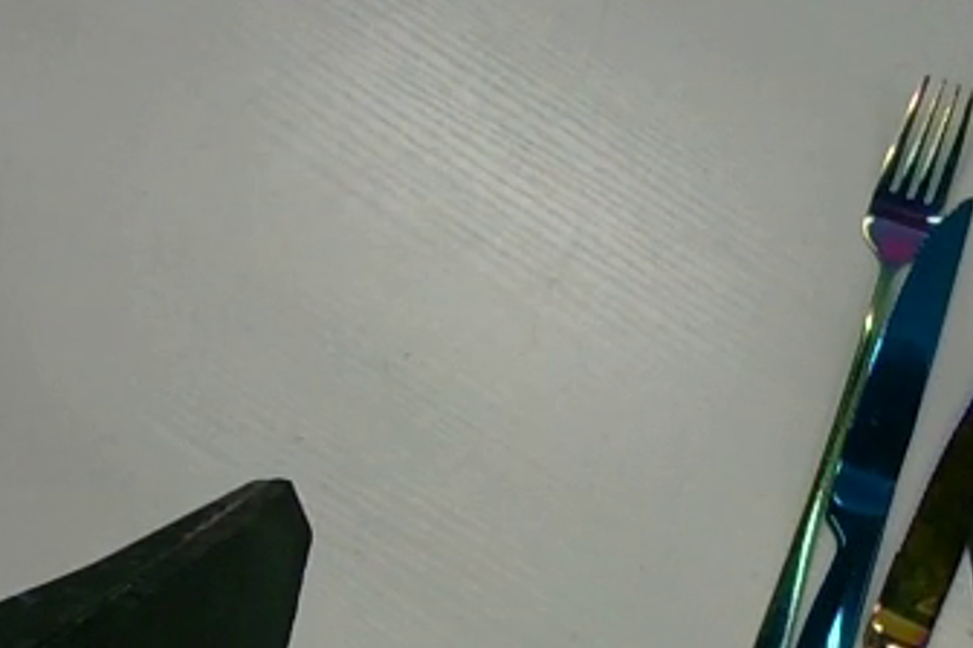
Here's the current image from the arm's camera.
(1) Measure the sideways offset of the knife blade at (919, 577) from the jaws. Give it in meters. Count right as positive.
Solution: 0.089
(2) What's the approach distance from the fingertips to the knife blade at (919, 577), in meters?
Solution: 0.097
